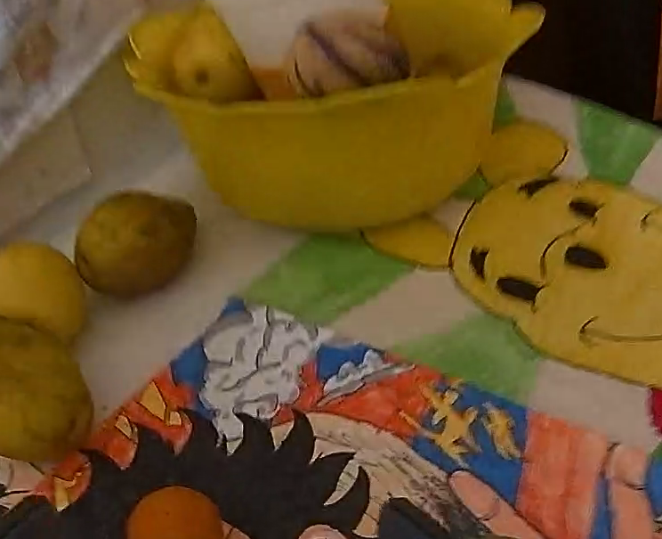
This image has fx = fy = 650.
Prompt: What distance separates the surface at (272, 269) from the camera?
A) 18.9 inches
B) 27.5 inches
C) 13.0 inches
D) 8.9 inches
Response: C

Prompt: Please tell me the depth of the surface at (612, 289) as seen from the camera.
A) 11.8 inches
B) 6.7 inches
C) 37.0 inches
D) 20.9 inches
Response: A

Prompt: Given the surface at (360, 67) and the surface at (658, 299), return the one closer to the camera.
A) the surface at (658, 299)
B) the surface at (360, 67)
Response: B

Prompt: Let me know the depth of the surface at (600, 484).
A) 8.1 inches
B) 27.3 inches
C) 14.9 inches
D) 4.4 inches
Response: A

